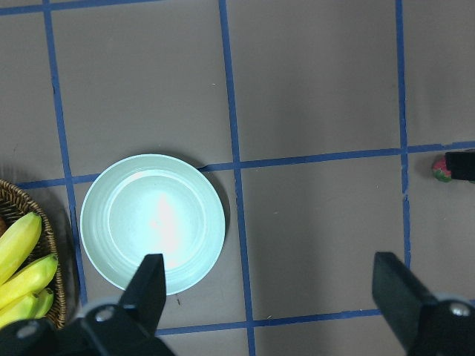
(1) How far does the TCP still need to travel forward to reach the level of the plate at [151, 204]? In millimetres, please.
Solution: 320 millimetres
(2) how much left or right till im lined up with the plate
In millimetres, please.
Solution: 149 millimetres left
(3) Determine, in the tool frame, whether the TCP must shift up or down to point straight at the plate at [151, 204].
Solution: down
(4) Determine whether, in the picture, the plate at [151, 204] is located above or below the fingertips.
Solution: above
